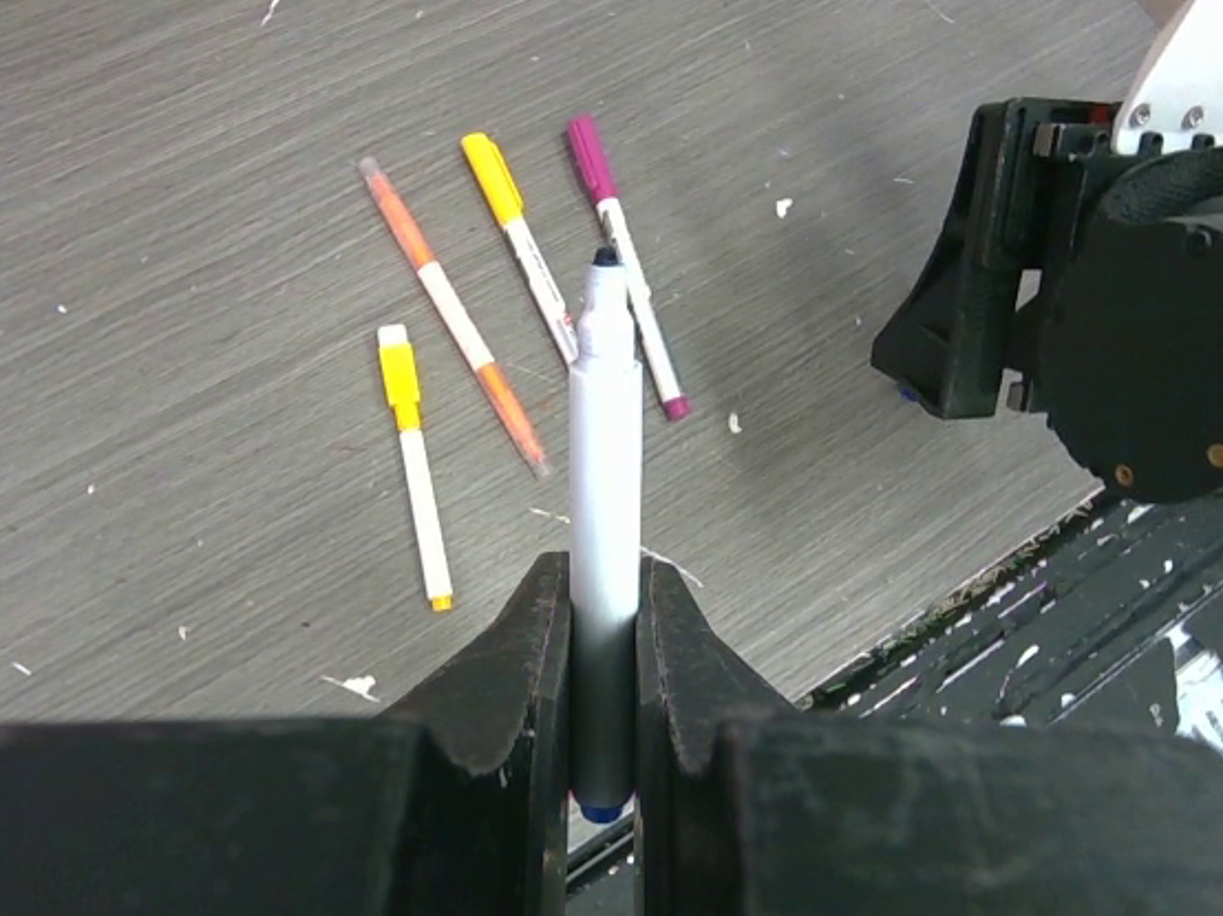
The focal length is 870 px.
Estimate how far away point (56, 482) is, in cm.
32.6
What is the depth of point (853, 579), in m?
0.38
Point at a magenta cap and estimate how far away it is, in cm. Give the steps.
Position in the image: (592, 162)
Edges: (577, 118), (604, 198)
Size in pixels = √((604 - 577)² + (198 - 118)²) = 84 px
True size ≈ 3.7 cm
Distance from the camera = focal length × true size / size in pixels = 870 × 3.7 / 84 = 38.3 cm
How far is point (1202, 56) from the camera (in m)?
0.24
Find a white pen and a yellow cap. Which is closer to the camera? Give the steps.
White pen: at (605, 374), depth ≈ 10.1 cm
Yellow cap: at (484, 157), depth ≈ 36.5 cm
Comparison: 10.1 < 36.5
Closer: white pen
